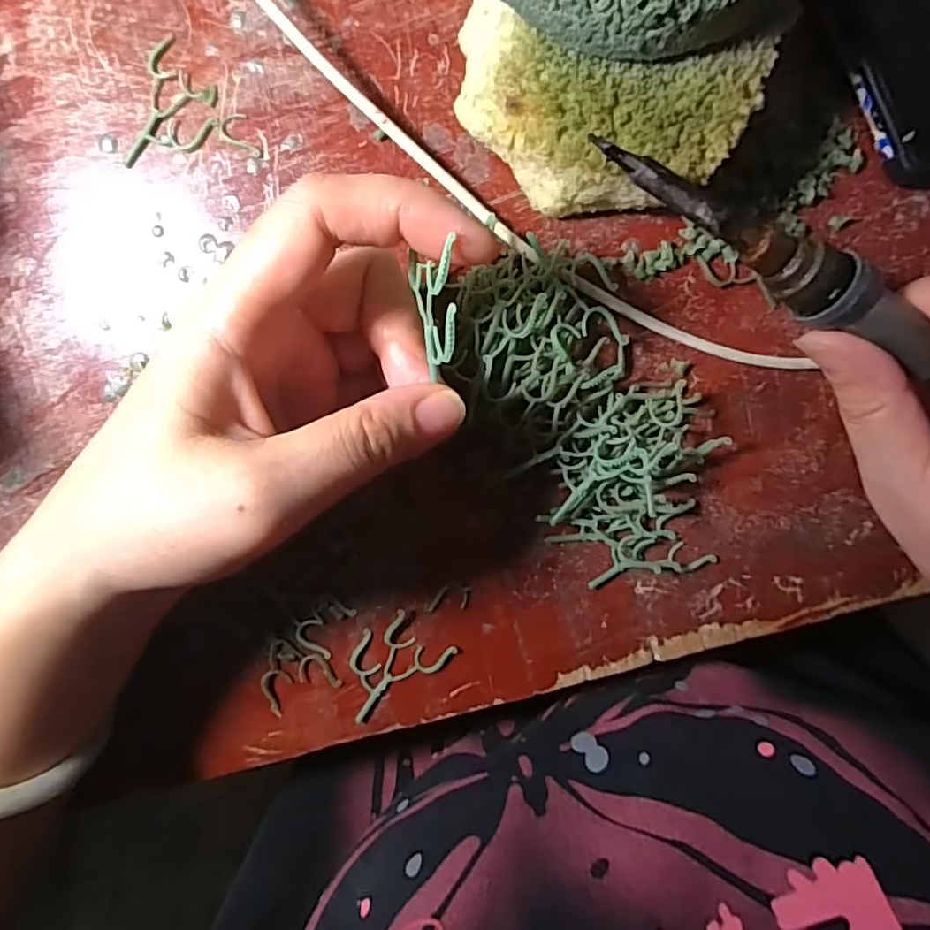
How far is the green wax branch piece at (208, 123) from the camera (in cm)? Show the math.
Endpoints: (124, 157), (264, 156)
Real size ≈ 4.9 cm
Size in pixels = sqrt((264 - 124)^2 + (157 - 156)^2) = 140 px
Focal length ≈ 590 px
Depth = focal length * real size / size in pixels = 590 * 4.9 / 140 = 20.6 cm
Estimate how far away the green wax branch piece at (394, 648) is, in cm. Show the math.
Endpoints: (354, 721), (459, 648)
Real size ≈ 5.0 cm
Size in pixels = sqrt((459 - 354)^2 + (721 - 648)^2) = 128 px
Depth = focal length * real size / size in pixels = 590 * 5.0 / 128 = 23.0 cm
